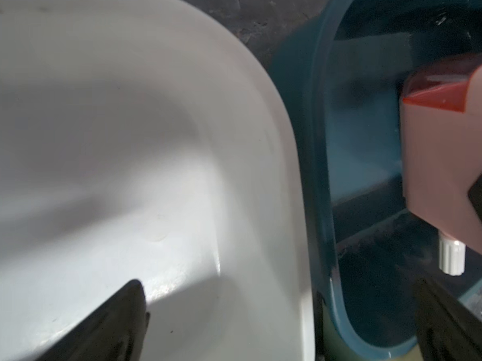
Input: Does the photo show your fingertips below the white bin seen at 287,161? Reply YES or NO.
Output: YES
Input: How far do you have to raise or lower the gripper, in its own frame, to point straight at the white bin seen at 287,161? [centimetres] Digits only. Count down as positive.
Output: -4.5
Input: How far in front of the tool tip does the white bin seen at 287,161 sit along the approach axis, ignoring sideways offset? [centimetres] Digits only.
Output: 1.3
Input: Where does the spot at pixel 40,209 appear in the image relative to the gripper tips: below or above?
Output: above
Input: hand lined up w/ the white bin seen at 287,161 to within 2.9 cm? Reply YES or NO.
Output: NO
